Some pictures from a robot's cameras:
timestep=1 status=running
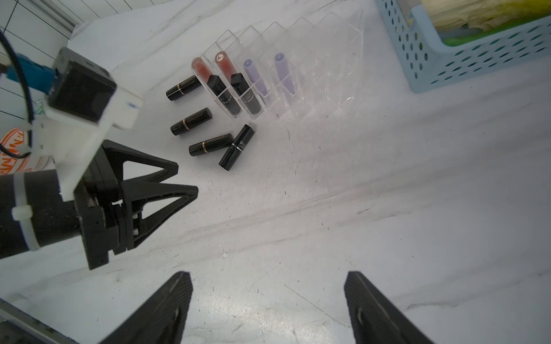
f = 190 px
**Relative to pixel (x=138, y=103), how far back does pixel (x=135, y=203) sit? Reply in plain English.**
0.024 metres, approximately.

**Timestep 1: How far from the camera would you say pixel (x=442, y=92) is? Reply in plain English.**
Roughly 0.260 metres.

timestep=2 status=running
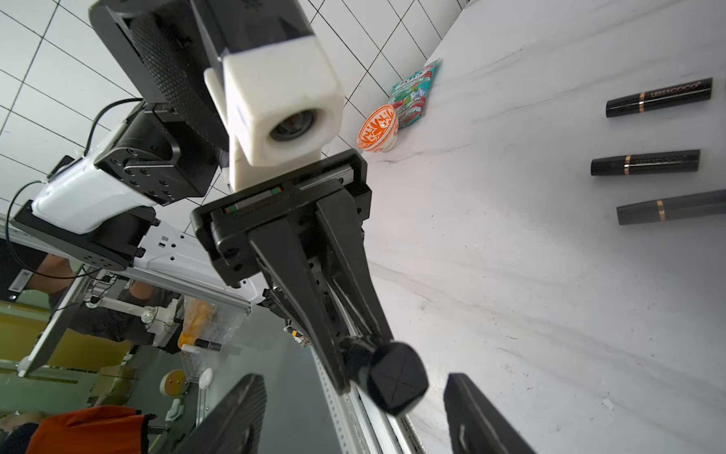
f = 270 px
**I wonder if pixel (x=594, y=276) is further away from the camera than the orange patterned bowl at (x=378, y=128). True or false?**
False.

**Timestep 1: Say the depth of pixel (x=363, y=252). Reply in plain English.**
0.246 metres or so.

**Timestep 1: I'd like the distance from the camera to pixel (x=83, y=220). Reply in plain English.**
0.140 metres, roughly.

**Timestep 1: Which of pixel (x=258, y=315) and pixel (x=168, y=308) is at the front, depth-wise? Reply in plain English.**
The closer one is pixel (x=168, y=308).

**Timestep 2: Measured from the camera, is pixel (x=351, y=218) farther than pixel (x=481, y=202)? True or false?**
False.

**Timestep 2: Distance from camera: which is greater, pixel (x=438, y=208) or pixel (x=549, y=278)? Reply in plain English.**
Pixel (x=438, y=208) is further away.

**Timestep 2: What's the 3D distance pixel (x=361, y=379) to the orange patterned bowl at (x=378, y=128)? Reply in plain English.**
About 0.611 metres, straight-line.

